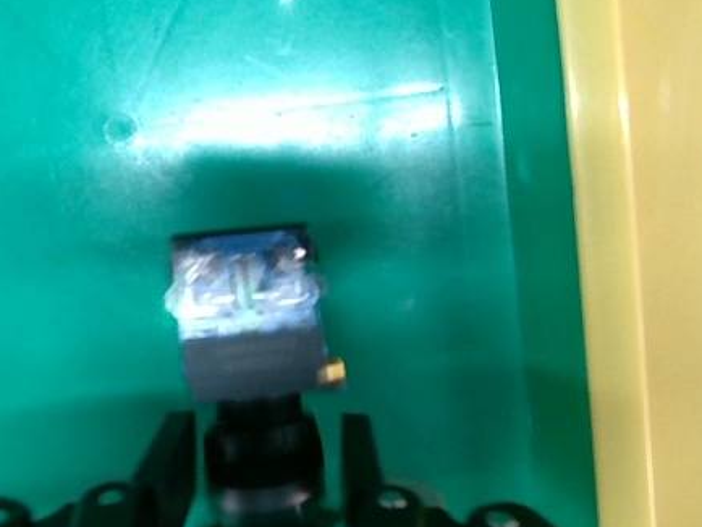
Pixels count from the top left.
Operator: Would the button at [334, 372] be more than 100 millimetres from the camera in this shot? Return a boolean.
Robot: True
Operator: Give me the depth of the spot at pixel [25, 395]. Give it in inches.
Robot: 7.0 inches.
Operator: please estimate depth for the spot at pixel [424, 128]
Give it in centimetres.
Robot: 17.3 centimetres.
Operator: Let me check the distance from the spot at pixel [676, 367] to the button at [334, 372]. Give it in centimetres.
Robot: 10.4 centimetres.
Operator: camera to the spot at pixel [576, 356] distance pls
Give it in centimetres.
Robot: 16.4 centimetres.
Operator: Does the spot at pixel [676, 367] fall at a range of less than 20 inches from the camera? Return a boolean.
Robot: True
